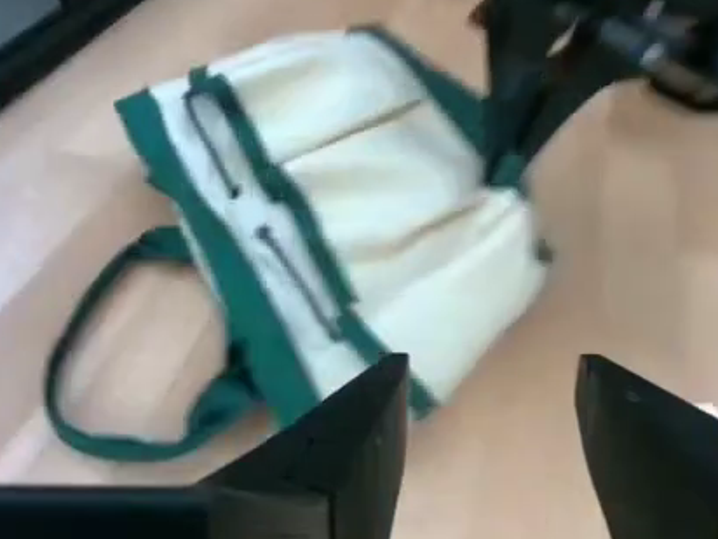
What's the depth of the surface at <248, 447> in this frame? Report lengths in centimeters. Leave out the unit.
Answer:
24.3
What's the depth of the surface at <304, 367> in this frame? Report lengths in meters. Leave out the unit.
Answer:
0.230
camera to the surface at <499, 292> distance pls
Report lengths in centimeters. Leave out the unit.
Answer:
23.4
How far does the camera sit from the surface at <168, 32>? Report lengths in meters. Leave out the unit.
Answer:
0.446
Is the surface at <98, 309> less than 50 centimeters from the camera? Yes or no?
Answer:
Yes.
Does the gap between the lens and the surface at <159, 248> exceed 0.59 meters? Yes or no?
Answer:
No.
